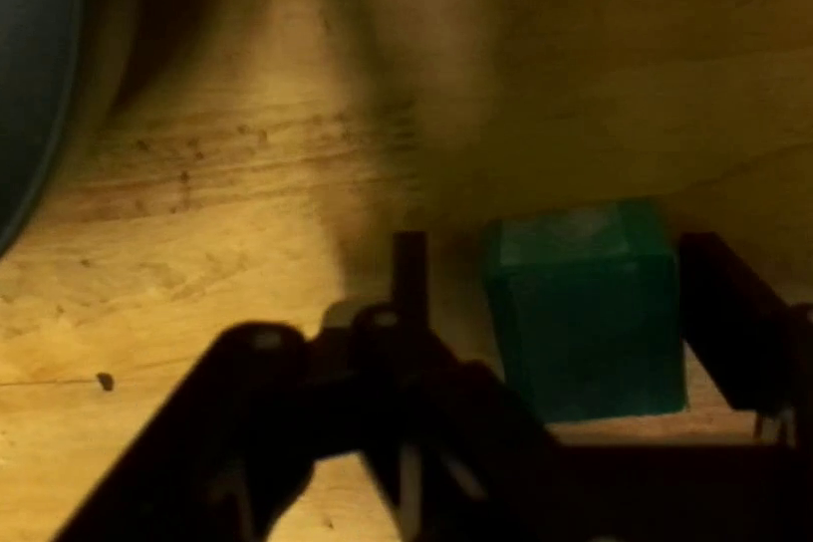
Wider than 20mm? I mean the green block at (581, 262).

yes

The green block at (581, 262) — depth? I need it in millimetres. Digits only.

146

